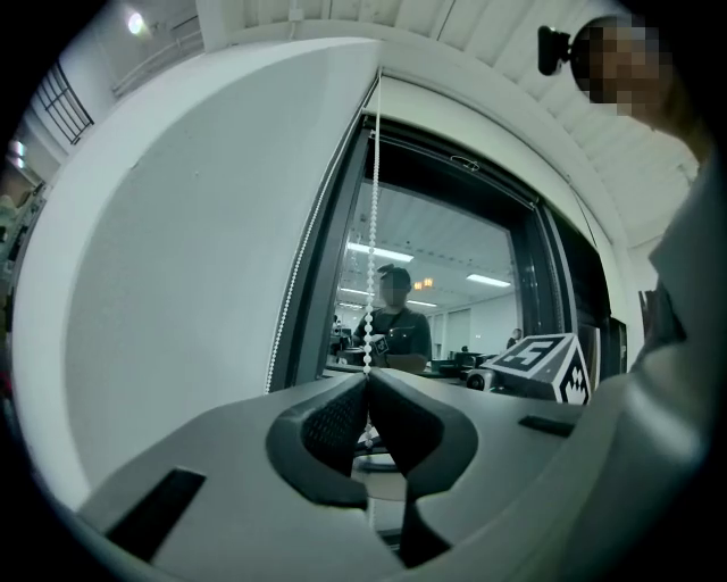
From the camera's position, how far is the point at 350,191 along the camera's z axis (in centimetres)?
36.0

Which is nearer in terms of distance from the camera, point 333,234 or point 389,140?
point 333,234

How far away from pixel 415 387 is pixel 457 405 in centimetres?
2.4

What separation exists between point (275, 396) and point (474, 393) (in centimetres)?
9.3

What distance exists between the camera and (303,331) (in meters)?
0.273

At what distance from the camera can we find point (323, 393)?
0.243ft

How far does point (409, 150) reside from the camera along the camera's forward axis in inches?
18.74

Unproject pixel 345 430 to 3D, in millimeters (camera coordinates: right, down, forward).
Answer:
(-9, 76, 77)

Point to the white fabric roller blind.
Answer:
(170, 284)

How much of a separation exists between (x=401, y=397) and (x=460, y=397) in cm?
2.8

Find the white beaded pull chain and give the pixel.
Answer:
(373, 226)

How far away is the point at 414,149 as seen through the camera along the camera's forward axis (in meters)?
0.475

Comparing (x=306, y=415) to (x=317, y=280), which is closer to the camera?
(x=306, y=415)

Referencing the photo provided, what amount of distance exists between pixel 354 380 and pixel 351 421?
2.4 cm

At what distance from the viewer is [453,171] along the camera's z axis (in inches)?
20.20

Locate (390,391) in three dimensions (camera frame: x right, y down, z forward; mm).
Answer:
(14, 54, 83)

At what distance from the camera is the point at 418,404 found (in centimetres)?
6.5

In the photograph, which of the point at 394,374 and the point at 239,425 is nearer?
the point at 239,425

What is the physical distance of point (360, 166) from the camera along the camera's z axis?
389mm
